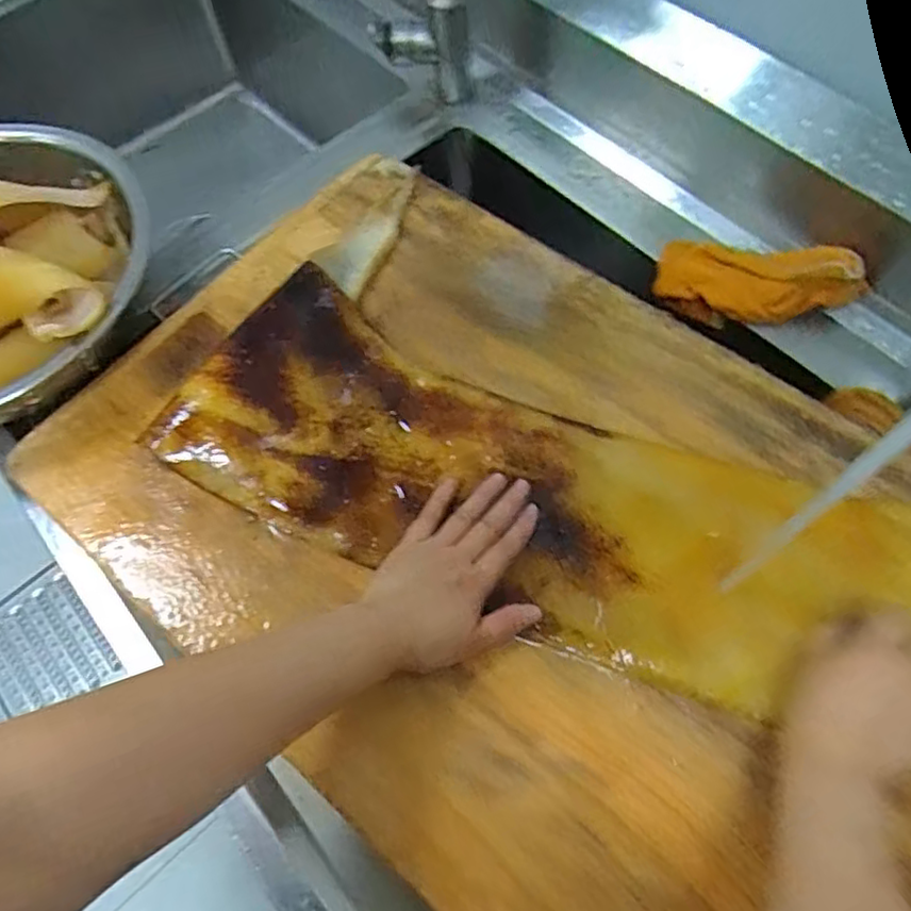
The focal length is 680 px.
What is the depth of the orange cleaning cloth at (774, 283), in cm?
59.0
